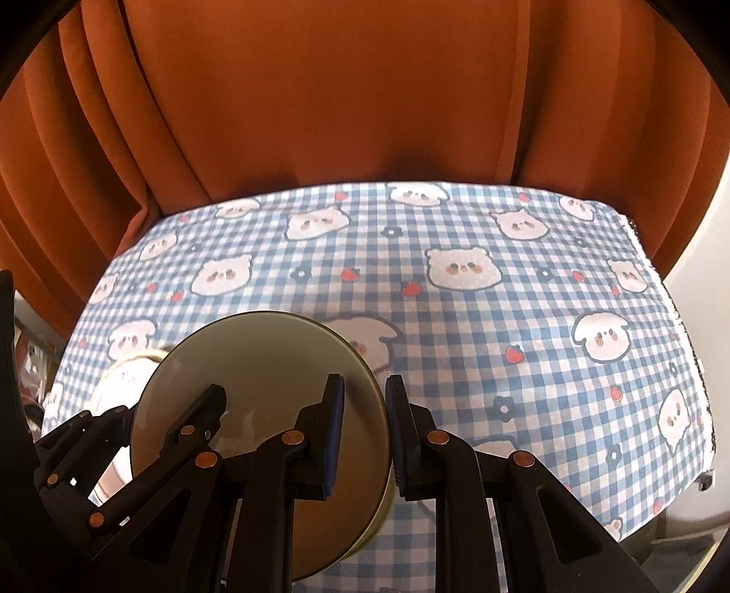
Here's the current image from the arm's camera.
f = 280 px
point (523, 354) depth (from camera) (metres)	0.269
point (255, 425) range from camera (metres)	0.133
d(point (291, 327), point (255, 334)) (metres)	0.021
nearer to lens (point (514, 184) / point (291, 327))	point (291, 327)
